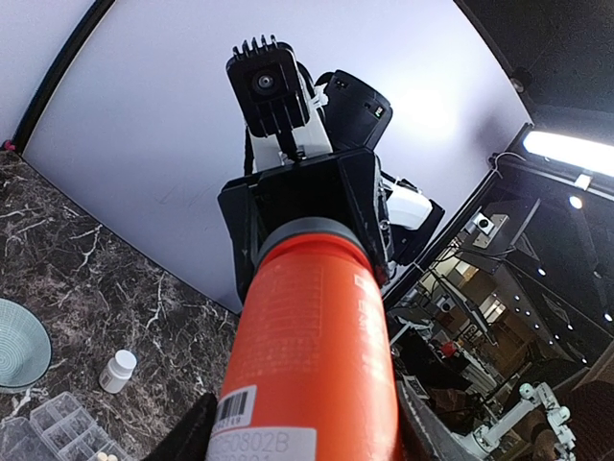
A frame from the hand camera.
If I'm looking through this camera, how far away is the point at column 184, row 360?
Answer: 50.0 cm.
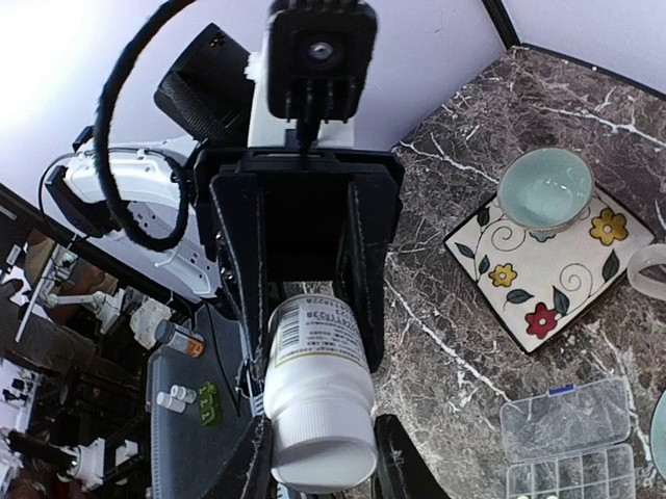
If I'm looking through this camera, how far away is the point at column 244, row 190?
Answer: 13.8 cm.
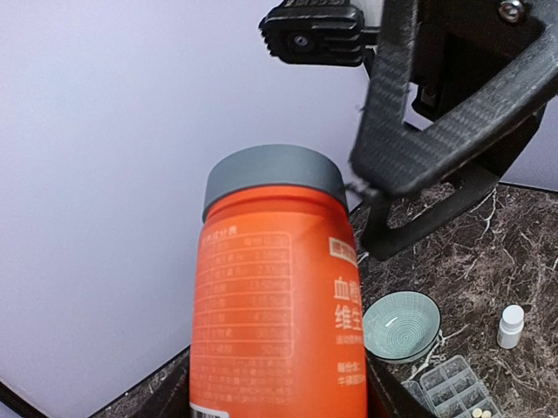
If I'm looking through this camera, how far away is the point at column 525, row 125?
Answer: 8.7 cm.
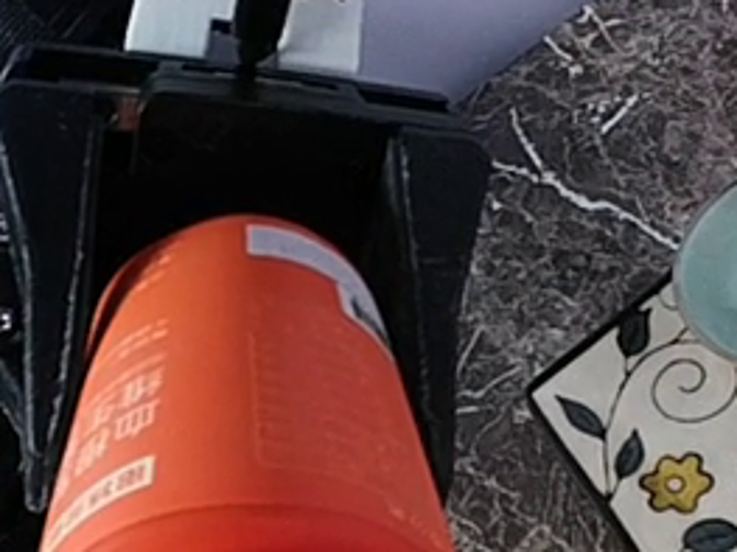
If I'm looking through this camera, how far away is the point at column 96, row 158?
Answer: 16.2 cm.
